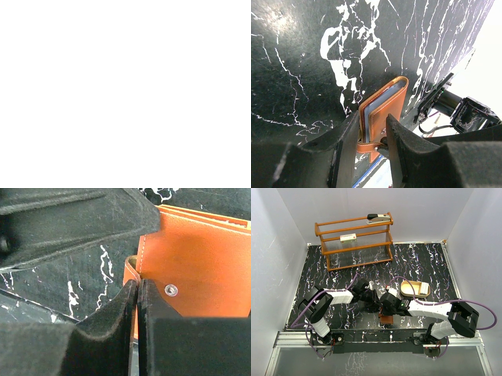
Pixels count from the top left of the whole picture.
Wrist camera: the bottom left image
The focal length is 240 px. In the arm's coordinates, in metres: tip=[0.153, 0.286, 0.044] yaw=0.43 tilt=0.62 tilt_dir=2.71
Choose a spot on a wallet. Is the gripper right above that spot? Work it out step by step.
Wallet: at (211, 266)
Going straight down, the gripper lands at: (143, 278)
Error right in the image ≈ 0.041 m
Error up in the image ≈ 0.015 m
Image right, in the arm's axes = (cos(yaw), sin(yaw)) = (cos(0.43), sin(0.43)) = (0.909, 0.417)
Image up, in the arm's axes = (-sin(yaw), cos(yaw)) = (-0.417, 0.909)
Move = error right × image right + error up × image up = 0.041 × (0.909, 0.417) + 0.015 × (-0.417, 0.909) = (0.031, 0.031) m
Target = tip + move = (0.153, 0.286) + (0.031, 0.031) = (0.184, 0.317) m
Distance to move = √(0.031² + 0.031²) = 0.044 m
Lined up (within 0.02 m)? 0.044 ≥ 0.02, so no
